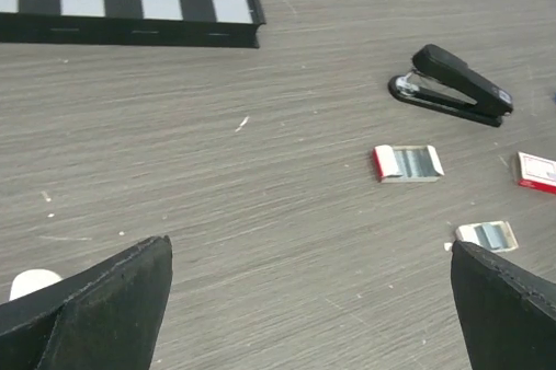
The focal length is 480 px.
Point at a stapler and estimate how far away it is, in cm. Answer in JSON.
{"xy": [439, 67], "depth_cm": 51.5}
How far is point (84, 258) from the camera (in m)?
0.37
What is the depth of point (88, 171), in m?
0.40
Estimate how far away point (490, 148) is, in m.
0.57
